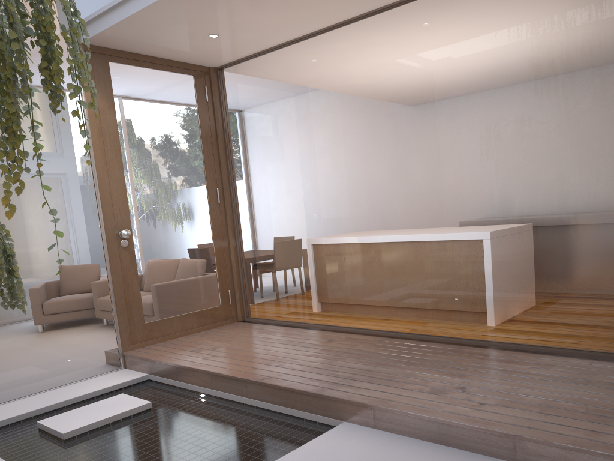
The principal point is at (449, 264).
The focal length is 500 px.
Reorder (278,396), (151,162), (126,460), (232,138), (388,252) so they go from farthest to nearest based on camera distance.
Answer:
(232,138) > (151,162) > (388,252) > (278,396) > (126,460)

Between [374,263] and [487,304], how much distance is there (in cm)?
105

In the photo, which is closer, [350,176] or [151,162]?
[350,176]

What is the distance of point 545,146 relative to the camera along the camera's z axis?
10.3ft

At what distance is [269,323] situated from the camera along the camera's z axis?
195 inches

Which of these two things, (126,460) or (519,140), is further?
(519,140)

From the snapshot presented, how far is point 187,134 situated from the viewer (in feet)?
15.1

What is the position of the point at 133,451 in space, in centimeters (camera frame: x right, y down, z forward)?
(-170, 102, 275)

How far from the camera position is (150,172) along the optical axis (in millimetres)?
4348

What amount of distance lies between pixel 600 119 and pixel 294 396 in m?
2.41

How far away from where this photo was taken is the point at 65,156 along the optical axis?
151 inches

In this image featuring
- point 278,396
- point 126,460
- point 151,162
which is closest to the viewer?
point 126,460

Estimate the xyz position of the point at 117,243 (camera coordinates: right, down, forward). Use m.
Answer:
(-2.72, -0.17, 4.13)

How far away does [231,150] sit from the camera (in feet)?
15.9

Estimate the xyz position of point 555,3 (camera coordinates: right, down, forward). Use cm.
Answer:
(60, -154, 298)

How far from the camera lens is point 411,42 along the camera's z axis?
140 inches

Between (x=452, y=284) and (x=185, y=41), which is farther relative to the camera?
(x=185, y=41)

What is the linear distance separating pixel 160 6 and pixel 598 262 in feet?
10.9

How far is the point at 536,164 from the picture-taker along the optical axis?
318 centimetres

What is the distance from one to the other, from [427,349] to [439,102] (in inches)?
68.2

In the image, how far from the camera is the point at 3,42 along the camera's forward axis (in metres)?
1.34

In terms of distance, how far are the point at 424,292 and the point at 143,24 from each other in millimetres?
2825

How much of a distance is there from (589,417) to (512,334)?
118cm
